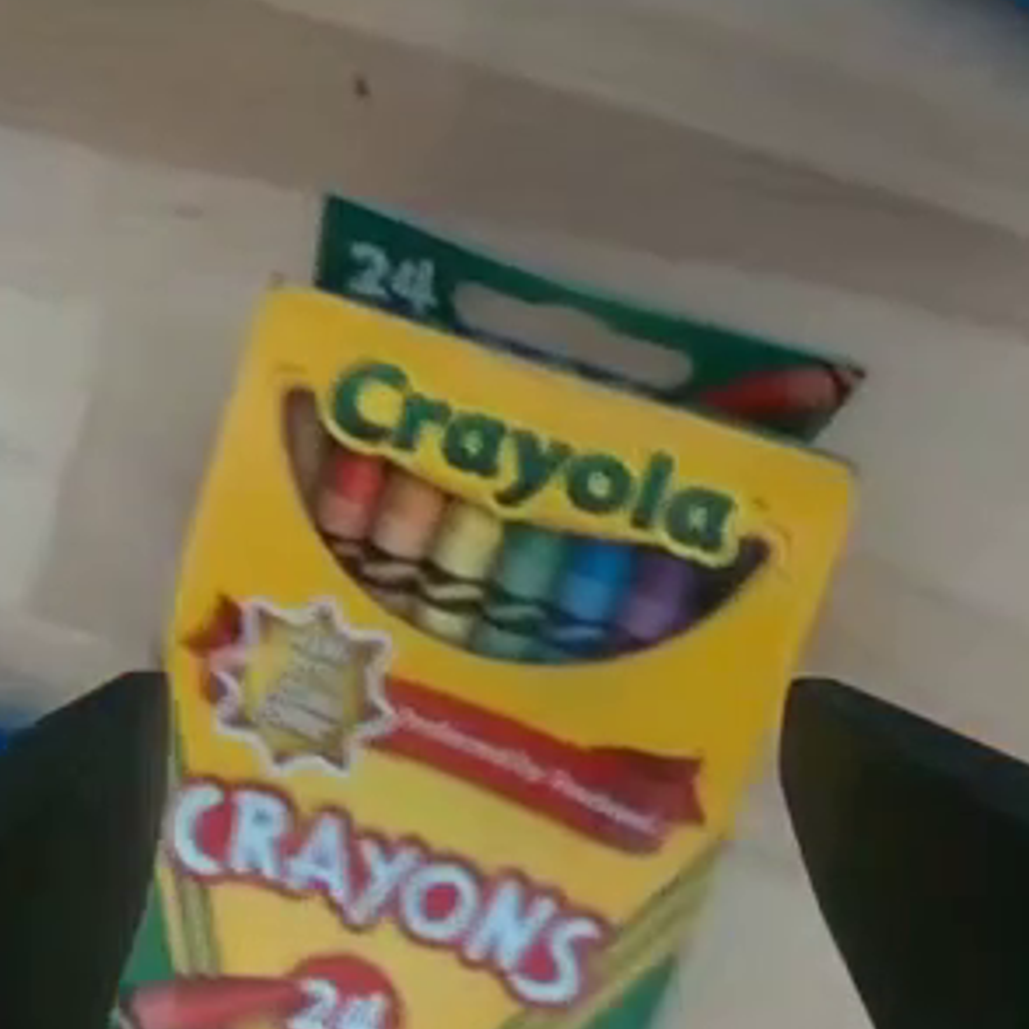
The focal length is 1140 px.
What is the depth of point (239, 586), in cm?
13.8
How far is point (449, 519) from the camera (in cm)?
13.5
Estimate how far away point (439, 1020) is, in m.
0.139
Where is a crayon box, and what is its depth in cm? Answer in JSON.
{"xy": [512, 554], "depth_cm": 13.4}
